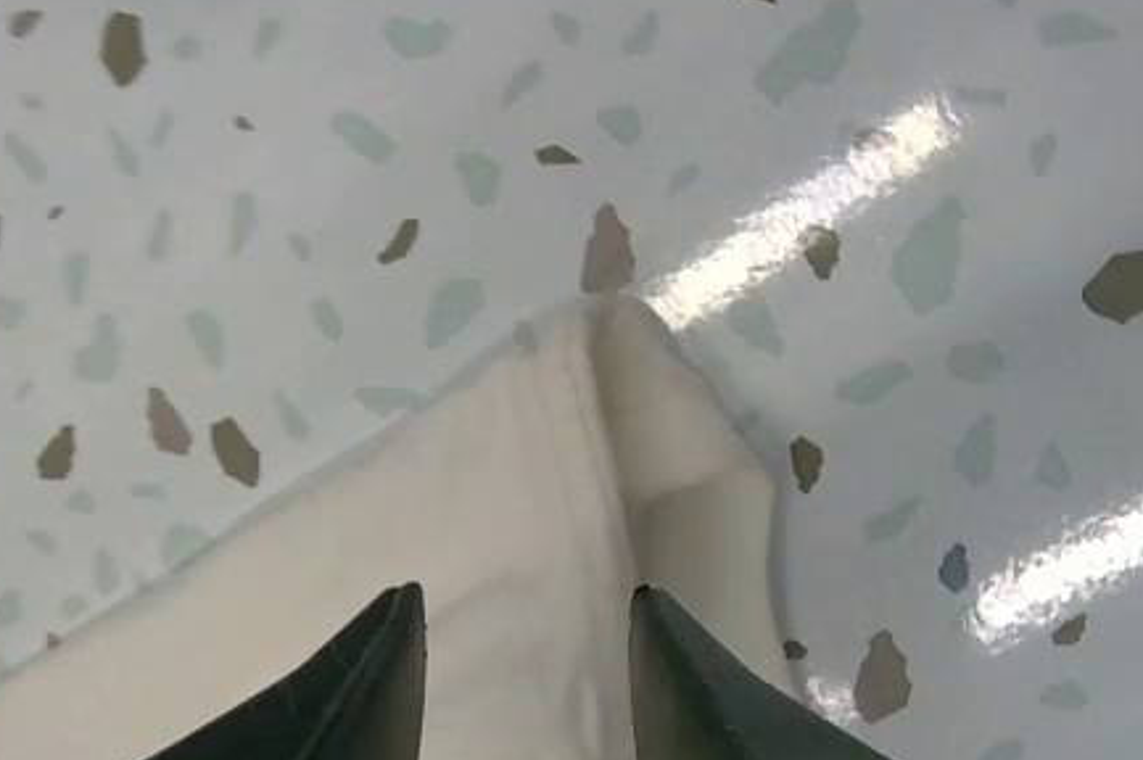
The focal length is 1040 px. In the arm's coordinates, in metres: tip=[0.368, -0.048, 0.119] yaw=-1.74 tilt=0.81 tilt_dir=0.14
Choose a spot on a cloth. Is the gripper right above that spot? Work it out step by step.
Cloth: pixel (584, 457)
Where the gripper would land: (666, 512)
Gap right in the image ≈ -0.020 m
Gap up in the image ≈ 0.013 m
Image right, in the arm's axes = (cos(yaw), sin(yaw)) = (cos(-1.74), sin(-1.74)) = (-0.168, -0.986)
Image up, in the arm's axes = (-sin(yaw), cos(yaw)) = (0.986, -0.168)
Move = gap right × image right + gap up × image up = -0.020 × (-0.168, -0.986) + 0.013 × (0.986, -0.168) = (0.016, 0.018) m
New position = tip + move = (0.368, -0.048) + (0.016, 0.018) = (0.384, -0.030) m
Length of the move = √(0.016² + 0.018²) = 0.024 m
Lined up (within 0.02 m)? 0.024 ≥ 0.02, so no
